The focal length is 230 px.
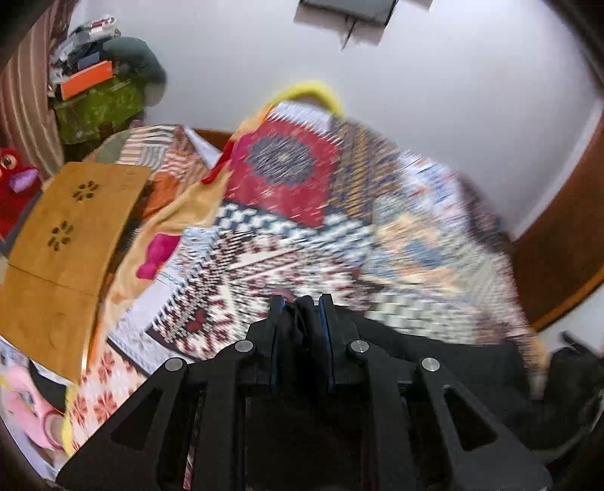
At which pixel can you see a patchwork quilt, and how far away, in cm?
[302, 234], 32.8 cm

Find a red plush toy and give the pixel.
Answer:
(15, 189)

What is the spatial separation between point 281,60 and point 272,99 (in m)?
0.23

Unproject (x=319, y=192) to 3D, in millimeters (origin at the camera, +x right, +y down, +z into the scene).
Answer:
(28, -84, 369)

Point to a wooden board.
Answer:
(64, 234)

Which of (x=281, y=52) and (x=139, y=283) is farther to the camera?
(x=281, y=52)

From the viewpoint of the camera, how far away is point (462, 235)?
453mm

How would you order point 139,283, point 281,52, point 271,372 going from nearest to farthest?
point 271,372
point 139,283
point 281,52

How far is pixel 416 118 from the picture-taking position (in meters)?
1.03

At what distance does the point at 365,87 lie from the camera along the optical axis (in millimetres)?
954

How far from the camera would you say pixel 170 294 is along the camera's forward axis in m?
0.26

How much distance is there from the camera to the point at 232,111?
3.653ft

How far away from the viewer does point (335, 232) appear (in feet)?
1.14

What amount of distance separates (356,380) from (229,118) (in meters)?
1.39

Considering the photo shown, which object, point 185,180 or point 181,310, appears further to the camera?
point 185,180

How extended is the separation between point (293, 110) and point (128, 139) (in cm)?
59.2

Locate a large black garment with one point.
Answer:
(472, 363)

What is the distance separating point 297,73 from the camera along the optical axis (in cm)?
93.1

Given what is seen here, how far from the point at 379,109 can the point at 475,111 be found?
60.1 cm

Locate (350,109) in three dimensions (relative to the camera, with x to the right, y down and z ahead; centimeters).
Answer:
(25.1, -70.8, 106.5)

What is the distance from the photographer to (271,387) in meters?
0.07
